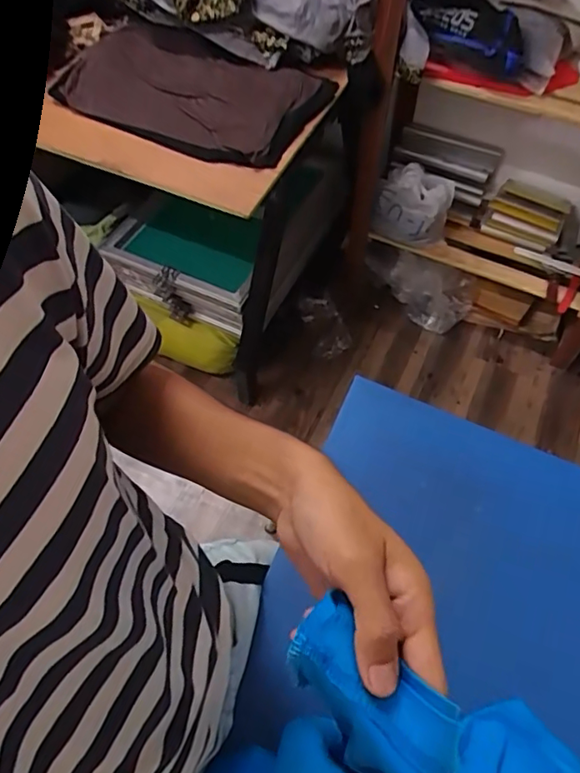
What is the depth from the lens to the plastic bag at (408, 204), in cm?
161.3
